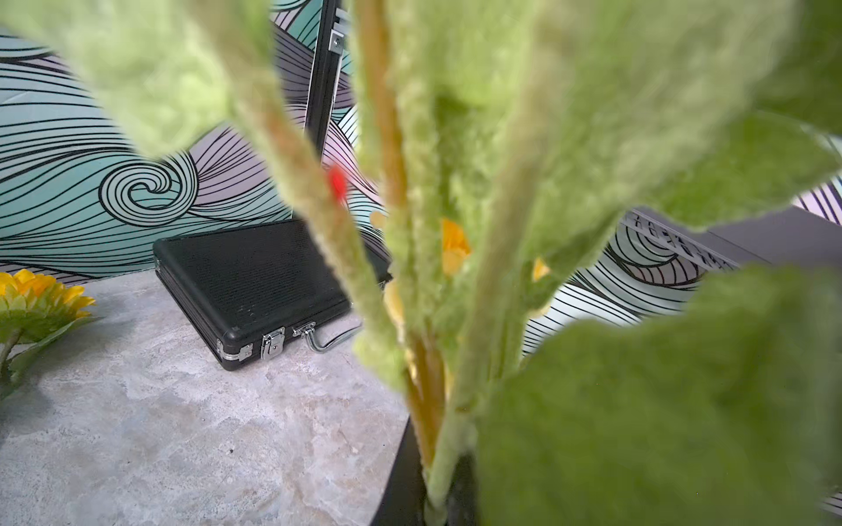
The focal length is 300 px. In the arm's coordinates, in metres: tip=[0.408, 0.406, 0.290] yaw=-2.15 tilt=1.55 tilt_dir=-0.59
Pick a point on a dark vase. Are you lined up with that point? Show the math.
Dark vase: at (404, 494)
Where the gripper would land if it went straight down: below the picture
Offset right in the picture: about -0.011 m
Offset up in the picture: about -0.027 m (measured in the arm's xy plane; from this camera angle, the point appears above the landing spot)
Picture right, in the arm's axes = (cos(yaw), sin(yaw)) = (cos(-2.15), sin(-2.15)) = (-0.547, -0.837)
Picture up, in the arm's axes = (-sin(yaw), cos(yaw)) = (0.837, -0.547)
Move = offset right * picture right + offset up * picture up = -0.011 * (-0.547, -0.837) + (-0.027) * (0.837, -0.547) = (-0.017, 0.024) m
Goal = tip + move = (0.408, 0.406) + (-0.017, 0.024) = (0.391, 0.430) m
Length of the move = sqrt((-0.017)^2 + 0.024^2) = 0.029 m
Lined up (within 0.02 m)? 0.029 >= 0.02, so no
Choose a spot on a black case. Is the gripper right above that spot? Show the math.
Black case: at (250, 282)
Where the gripper would land if it went straight down: below the picture
Offset right in the picture: about -0.185 m
Offset up in the picture: about 0.291 m
Picture right, in the arm's axes = (cos(yaw), sin(yaw)) = (cos(-2.15), sin(-2.15)) = (-0.547, -0.837)
Picture up, in the arm's axes = (-sin(yaw), cos(yaw)) = (0.837, -0.547)
Move = offset right * picture right + offset up * picture up = -0.185 * (-0.547, -0.837) + 0.291 * (0.837, -0.547) = (0.345, -0.004) m
Goal = tip + move = (0.408, 0.406) + (0.345, -0.004) = (0.753, 0.402) m
Length of the move = sqrt(0.345^2 + (-0.004)^2) = 0.345 m
Lined up (within 0.02 m)? 0.345 >= 0.02, so no
